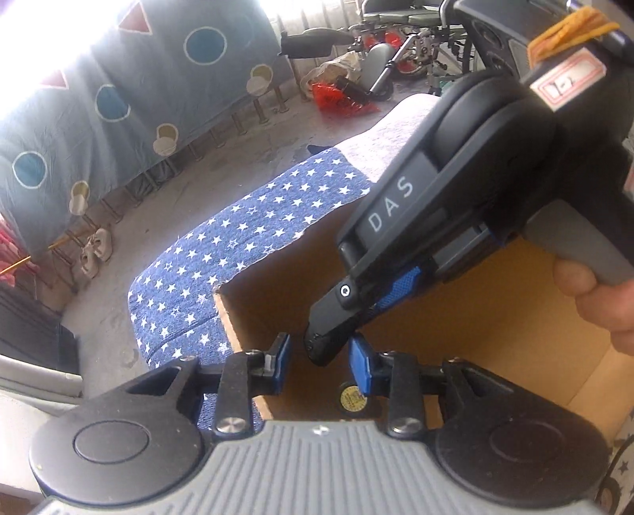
How far does the point at column 125, row 286 lie from the point of view of this shot, in cm? Reply in plain English. -> Roughly 113.4 cm from the viewpoint.
The point at column 440, row 79 vs the point at column 128, row 458, which is nearer the lens? Reply in plain English. -> The nearer one is the point at column 128, row 458.
the point at column 194, row 125 further from lens than the point at column 336, row 276 -> Yes.
Out of the point at column 64, row 275 and the point at column 491, row 388, which one is the farther away? Reply in plain English. -> The point at column 64, row 275, by depth.
The point at column 491, row 388 to the point at column 336, row 276, how far, in cm? Reply in plain English. -> Estimated: 16.6 cm.
